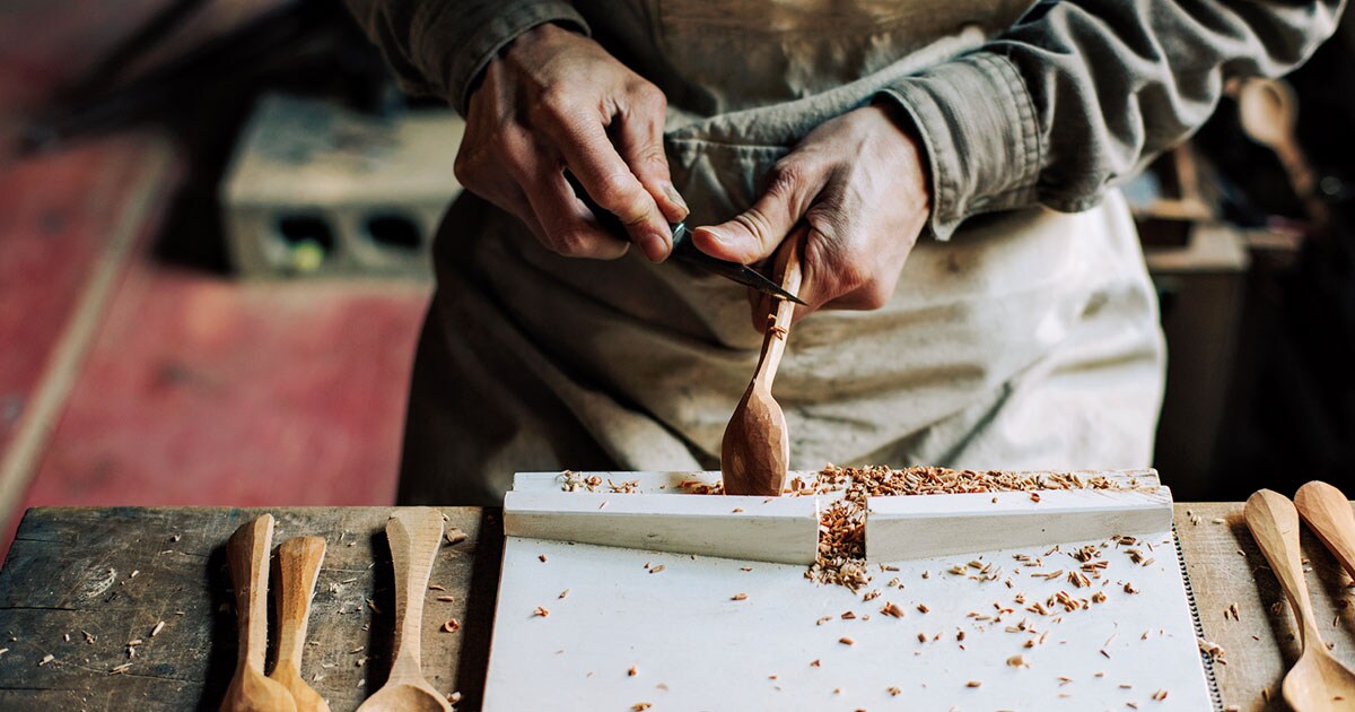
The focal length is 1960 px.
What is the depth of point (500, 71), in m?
1.11
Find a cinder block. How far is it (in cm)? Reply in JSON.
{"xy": [338, 190], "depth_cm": 209.1}
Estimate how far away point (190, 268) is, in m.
2.25
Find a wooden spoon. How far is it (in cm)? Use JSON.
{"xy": [758, 405], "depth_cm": 98.6}
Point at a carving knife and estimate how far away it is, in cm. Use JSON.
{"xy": [687, 250], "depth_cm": 104.5}
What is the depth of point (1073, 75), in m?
1.09
